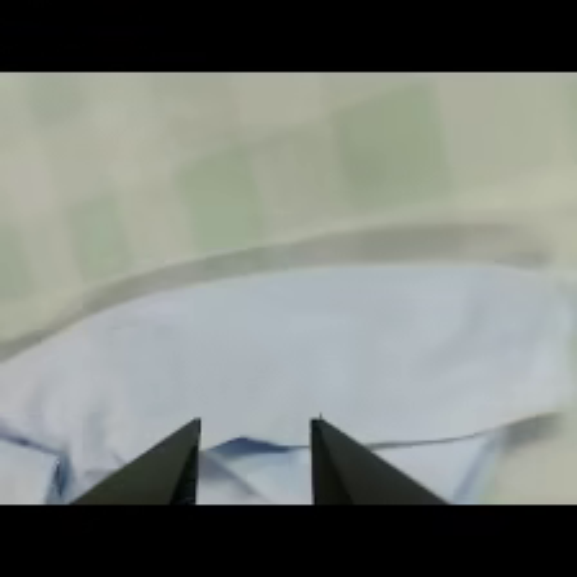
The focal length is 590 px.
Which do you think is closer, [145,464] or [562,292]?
[145,464]

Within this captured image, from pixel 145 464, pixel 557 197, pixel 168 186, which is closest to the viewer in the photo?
pixel 145 464

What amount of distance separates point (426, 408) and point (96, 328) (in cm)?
17.6

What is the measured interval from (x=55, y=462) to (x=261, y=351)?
0.525 ft

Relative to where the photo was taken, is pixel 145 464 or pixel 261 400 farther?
pixel 261 400

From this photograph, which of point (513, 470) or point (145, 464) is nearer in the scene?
point (145, 464)

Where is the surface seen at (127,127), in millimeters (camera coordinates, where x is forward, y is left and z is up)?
(288, 60, 94)

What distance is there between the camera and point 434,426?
0.783 feet

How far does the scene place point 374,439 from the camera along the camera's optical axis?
0.822 feet

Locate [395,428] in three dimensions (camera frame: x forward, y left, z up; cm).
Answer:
(24.6, -6.0, -4.5)

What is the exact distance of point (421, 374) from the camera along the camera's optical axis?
0.24 meters

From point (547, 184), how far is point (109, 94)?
20.1 centimetres

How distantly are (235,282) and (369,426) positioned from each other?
0.09m

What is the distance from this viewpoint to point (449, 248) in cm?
22.6

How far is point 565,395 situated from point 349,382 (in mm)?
81

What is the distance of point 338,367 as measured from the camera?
0.25m

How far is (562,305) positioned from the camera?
21.2 centimetres

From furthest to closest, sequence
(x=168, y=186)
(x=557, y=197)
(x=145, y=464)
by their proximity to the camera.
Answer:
(x=168, y=186) → (x=557, y=197) → (x=145, y=464)

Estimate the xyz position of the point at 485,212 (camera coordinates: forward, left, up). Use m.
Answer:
(0.218, -0.087, 0.040)

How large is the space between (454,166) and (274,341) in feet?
0.34

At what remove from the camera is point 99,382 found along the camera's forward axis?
0.33m

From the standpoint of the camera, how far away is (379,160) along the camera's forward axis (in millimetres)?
234

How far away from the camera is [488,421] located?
229 mm
